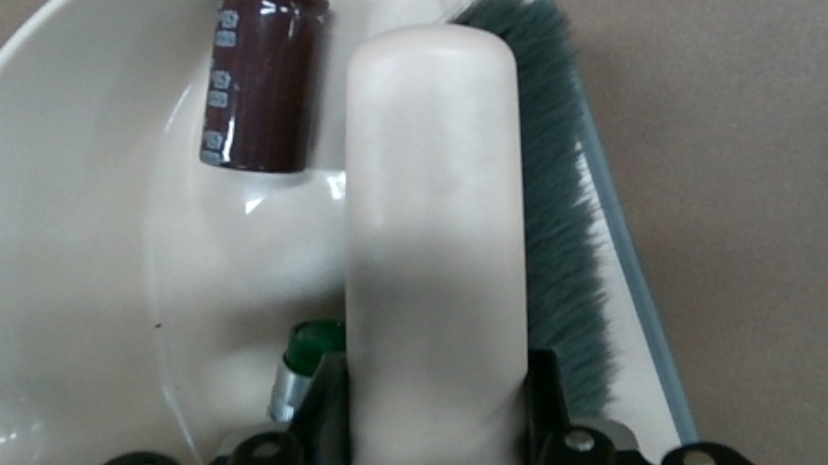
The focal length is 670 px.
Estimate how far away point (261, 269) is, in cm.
21.2
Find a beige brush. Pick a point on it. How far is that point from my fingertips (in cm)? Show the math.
Where the fingertips would meet: at (439, 386), depth ≈ 16.4 cm
Beige brush: at (438, 242), depth ≈ 13.8 cm
Forward = object depth - fingertip depth = 13.8 - 16.4 = -2.6 cm
Right of the fingertips ≈ 0.2 cm
Down from the fingertips ≈ -3.9 cm
Straight-line distance = sqrt(forward^2 + right^2 + down^2) = sqrt((-2.6)^2 + 0.2^2 + (-3.9)^2) = 4.7 cm
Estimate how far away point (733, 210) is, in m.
0.17
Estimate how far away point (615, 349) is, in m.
0.17
